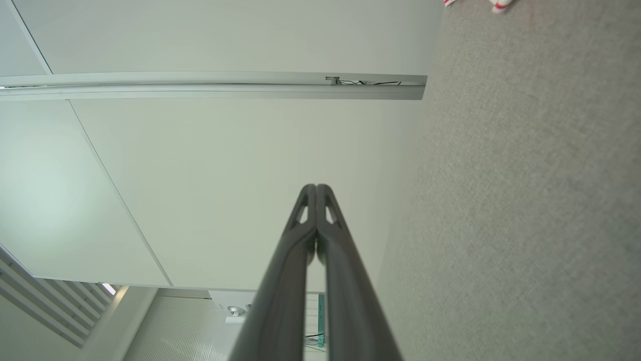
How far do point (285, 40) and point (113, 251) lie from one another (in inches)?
45.28

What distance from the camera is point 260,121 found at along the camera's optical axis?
70.1cm

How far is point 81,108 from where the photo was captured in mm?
686

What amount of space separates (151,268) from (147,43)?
99.2 centimetres

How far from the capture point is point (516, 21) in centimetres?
17.0

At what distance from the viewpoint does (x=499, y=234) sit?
0.182 meters

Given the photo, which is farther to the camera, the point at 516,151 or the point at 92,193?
the point at 92,193

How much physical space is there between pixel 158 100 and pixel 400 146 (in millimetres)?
698

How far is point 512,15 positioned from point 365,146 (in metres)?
0.568

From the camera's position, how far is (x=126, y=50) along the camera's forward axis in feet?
1.961

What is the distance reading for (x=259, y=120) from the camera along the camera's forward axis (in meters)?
0.699

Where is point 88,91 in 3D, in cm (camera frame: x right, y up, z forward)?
(-63.3, 23.2, 65.8)

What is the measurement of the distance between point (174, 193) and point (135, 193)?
0.143 metres

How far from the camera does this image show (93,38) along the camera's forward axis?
58.0cm

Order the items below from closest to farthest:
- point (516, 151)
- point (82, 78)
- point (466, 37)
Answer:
point (516, 151) < point (466, 37) < point (82, 78)

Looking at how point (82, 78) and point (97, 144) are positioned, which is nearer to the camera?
point (82, 78)

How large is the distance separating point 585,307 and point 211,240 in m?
1.089

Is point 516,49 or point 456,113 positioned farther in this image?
point 456,113

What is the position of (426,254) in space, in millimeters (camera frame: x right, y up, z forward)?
(135, -98, 306)

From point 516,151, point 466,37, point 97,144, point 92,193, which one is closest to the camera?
point 516,151

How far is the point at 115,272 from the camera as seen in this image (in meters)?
1.153

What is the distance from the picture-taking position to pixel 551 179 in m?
0.141

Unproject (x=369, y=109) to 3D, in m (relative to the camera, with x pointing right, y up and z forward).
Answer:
(0.138, 0.181, 0.673)
